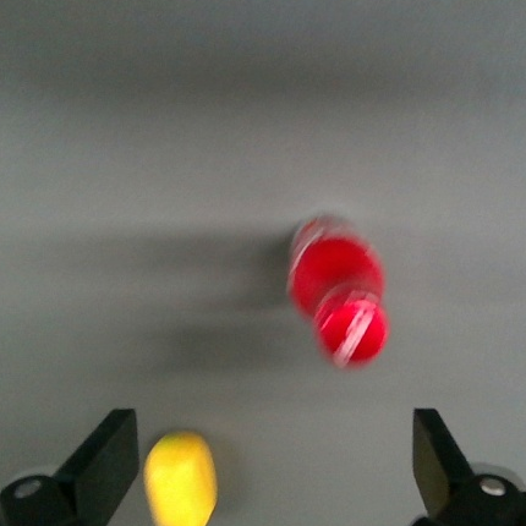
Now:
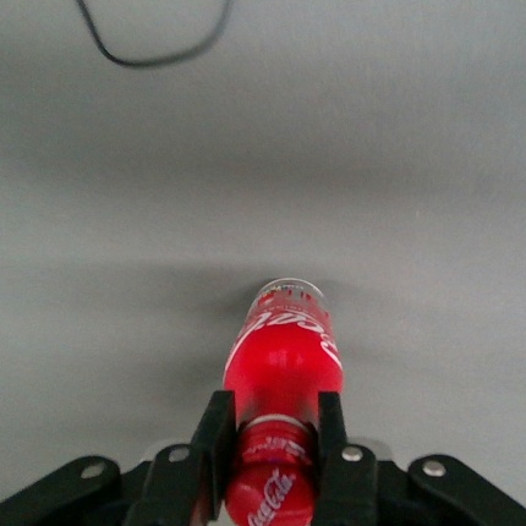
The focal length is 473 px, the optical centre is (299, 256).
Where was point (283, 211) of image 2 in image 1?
[293, 119]
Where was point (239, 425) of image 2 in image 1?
moved
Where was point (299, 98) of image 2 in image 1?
[303, 5]
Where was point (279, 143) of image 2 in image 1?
[286, 52]
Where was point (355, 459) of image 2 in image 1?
on the gripper
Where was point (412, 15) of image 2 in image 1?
out of view
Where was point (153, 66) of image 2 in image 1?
out of view
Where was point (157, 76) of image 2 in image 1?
out of view
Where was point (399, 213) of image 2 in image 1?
[405, 117]
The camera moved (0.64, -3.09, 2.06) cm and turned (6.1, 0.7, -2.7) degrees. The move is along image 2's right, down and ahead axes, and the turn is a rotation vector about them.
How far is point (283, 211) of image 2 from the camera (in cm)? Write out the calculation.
Same point in image 1: (293, 119)
Lens distortion: small
With the camera's turn undone = (293, 119) rotated by (-6.1, -0.7, 2.7) degrees = (293, 172)
Disparity in y = 172 - 211 = -39 px
Pixels from centre = 172 - 256 = -84 px
Depth = (focal length × move down - pixels from centre × move ahead) / disparity = (473 × (-3.09) - (-84) × 2.06) / (-39) = (-1461.57 - (-173.04)) / (-39) = -1288.53 / (-39) = 33.0 cm
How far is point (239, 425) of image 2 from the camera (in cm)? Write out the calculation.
Same point in image 1: it moved, so can't triangulate
Estimated depth ≈ 14.8 cm
